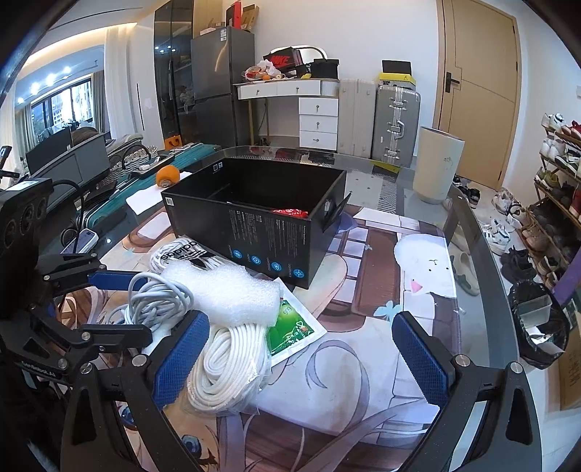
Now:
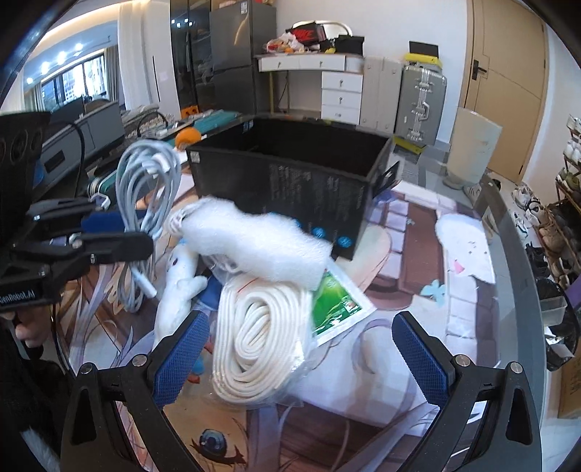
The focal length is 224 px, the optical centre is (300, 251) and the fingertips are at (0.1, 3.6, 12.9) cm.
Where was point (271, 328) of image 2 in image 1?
[231, 350]
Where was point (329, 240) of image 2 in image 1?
[280, 278]
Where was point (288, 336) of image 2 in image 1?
[245, 356]
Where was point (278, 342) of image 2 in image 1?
[236, 360]
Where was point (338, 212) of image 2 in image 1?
[289, 249]
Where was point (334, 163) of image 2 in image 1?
[291, 200]
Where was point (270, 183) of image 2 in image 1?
[232, 226]
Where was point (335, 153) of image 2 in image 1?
[296, 189]
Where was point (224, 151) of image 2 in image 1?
[193, 197]
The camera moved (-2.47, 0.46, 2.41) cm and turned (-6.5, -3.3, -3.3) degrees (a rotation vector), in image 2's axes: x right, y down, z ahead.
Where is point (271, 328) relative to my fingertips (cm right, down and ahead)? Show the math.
Match in image 1: (231, 350)
Lens distortion: too large to triangulate
Estimated depth ≈ 11.5 cm
Right of the camera ≈ -1.6 cm
Down from the camera ≈ 4.2 cm
From the fingertips = (right, down, depth) − fingertips = (-1.6, 4.2, 11.5) − (0.1, 3.6, 12.9) = (-1.7, 0.6, -1.4) cm
Between the fingers? yes
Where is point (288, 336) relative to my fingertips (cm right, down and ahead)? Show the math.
Match in image 1: (245, 356)
Lens distortion: too large to triangulate
Estimated depth ≈ 11.2 cm
Right of the camera ≈ -0.7 cm
Down from the camera ≈ 4.4 cm
From the fingertips = (right, down, depth) − fingertips = (-0.7, 4.4, 11.2) − (0.1, 3.6, 12.9) = (-0.8, 0.8, -1.7) cm
Between the fingers? yes
